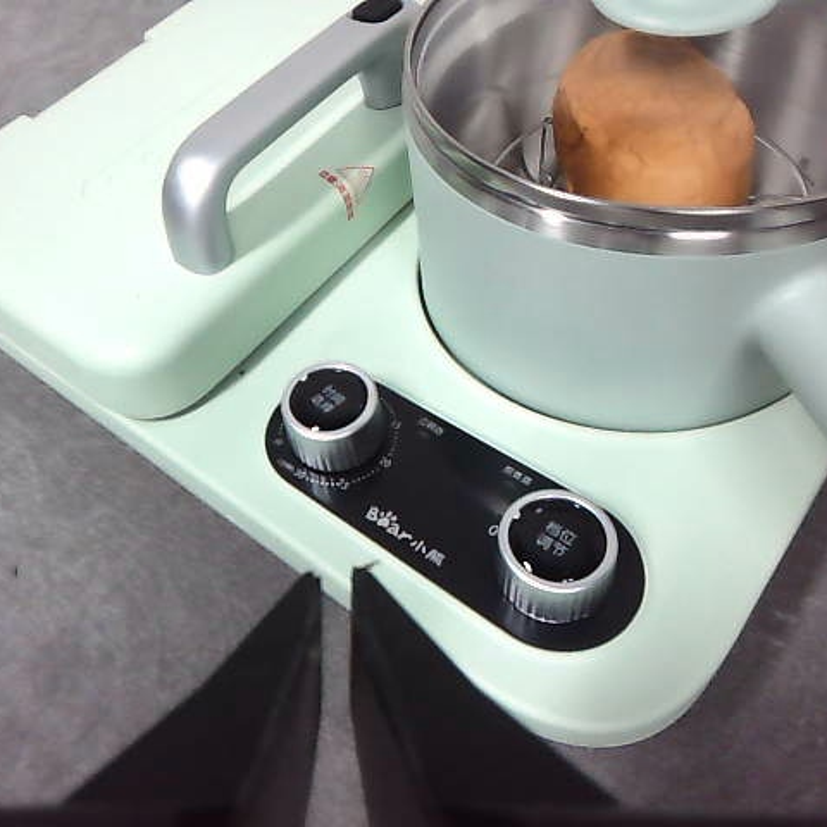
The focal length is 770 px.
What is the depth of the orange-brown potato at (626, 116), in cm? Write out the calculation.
Actual span: about 5.6 cm
Edge pixels: (554, 112), (754, 125)
Span in pixels = sqrt((754 - 554)^2 + (125 - 112)^2) = 200 px
Distance from the camera = focal length * actual span / span in pixels = 770 * 5.6 / 200 = 21.6 cm
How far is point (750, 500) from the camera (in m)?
0.241
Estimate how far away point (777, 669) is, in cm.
26.3
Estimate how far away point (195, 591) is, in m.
0.310
